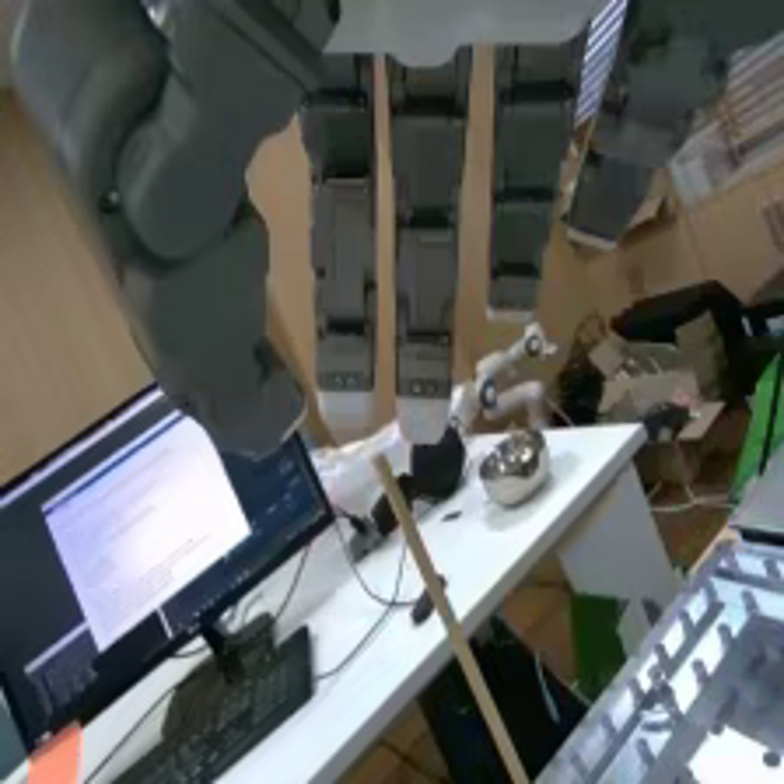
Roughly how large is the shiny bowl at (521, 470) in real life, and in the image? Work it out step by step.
Physical size ~ 9.2 cm
Edge pixels: (496, 445), (540, 489)
Size in the image = sqrt((540 - 496)**2 + (489 - 445)**2) = 62 px
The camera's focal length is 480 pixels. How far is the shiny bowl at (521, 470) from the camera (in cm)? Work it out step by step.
Depth = focal length * physical size / size in the image = 480 * 9.2 / 62 = 71.2 cm
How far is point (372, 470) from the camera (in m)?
0.985
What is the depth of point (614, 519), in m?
0.679
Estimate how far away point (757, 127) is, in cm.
229.1
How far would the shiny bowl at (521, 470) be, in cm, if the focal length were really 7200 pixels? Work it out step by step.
Depth = focal length * physical size / size in the image = 7200 * 9.2 / 62 = 1068.4 cm
